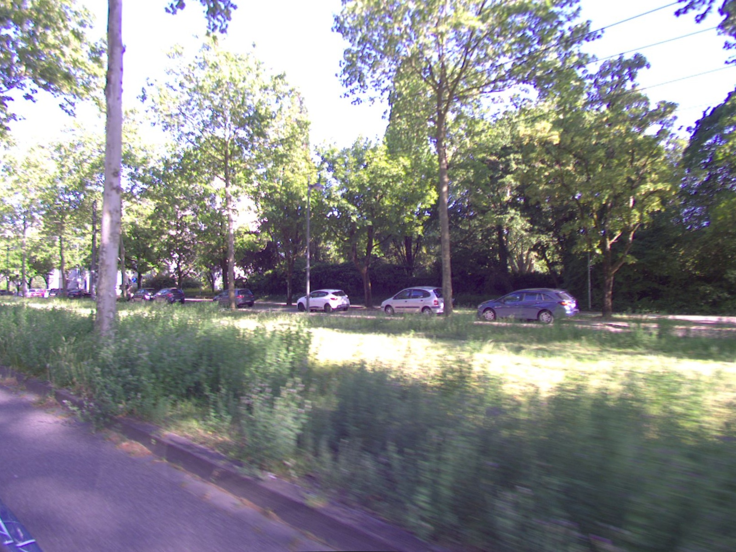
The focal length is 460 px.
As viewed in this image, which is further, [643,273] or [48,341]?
[643,273]

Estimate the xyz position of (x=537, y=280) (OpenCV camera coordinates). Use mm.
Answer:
(12851, 369, 35245)

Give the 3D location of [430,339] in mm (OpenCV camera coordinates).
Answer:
(1634, 1634, 12175)

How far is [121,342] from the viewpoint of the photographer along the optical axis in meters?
7.54

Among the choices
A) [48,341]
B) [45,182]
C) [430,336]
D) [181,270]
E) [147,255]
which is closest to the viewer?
[48,341]

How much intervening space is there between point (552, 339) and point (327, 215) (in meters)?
21.7

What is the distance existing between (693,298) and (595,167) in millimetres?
9770

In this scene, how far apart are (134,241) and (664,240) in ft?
174

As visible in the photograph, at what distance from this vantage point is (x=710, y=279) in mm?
28200

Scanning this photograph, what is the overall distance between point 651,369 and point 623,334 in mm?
5078

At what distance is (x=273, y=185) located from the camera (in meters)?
33.8

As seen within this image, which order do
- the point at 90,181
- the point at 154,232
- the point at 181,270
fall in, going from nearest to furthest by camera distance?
the point at 90,181 < the point at 154,232 < the point at 181,270

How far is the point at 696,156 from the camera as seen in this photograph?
25215mm

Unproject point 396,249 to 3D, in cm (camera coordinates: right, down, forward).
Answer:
(288, -269, 4709)

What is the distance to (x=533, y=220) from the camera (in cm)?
3044

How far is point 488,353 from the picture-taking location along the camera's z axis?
917 centimetres

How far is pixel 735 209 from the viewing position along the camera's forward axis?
18.7 meters

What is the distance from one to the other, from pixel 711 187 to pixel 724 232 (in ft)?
21.0

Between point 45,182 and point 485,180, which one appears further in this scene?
point 45,182

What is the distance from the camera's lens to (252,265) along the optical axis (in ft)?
172

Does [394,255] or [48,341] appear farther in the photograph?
[394,255]

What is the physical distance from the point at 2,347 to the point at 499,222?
1116 inches

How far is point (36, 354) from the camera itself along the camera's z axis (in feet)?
22.7
